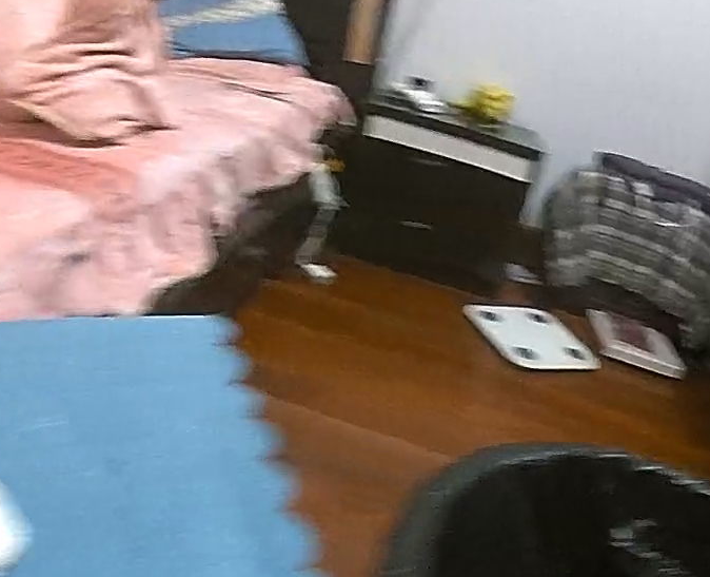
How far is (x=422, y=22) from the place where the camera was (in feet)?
6.530

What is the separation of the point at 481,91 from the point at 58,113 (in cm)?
136.5

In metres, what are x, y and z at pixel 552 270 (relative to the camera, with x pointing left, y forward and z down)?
(-0.593, 1.891, -0.071)

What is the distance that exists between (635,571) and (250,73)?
161.2cm

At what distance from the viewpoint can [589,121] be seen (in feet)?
6.485

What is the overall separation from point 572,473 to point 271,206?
3.727 ft

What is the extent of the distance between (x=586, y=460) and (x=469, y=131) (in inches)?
57.51

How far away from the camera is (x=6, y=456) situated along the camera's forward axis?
0.275 m

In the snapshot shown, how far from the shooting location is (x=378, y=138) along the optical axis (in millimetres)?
1785

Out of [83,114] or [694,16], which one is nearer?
[83,114]

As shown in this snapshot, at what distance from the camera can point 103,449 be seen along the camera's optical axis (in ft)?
0.977

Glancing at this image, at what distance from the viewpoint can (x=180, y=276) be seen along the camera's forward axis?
101.2 cm

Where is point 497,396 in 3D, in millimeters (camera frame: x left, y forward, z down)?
(-325, 1430, 231)

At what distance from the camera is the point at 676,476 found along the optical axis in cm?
38.8

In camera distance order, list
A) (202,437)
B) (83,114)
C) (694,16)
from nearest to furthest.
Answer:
1. (202,437)
2. (83,114)
3. (694,16)

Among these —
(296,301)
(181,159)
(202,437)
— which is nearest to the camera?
(202,437)

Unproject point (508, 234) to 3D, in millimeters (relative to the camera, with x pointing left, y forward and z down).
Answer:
(-433, 1801, -162)

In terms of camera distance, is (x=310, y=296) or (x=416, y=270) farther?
(x=416, y=270)

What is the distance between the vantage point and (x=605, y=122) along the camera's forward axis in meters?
1.965

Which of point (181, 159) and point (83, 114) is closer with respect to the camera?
point (83, 114)

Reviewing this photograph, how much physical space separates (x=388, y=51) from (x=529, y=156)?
636 mm

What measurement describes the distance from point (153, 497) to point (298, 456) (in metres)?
0.844

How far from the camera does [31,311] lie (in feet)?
2.260
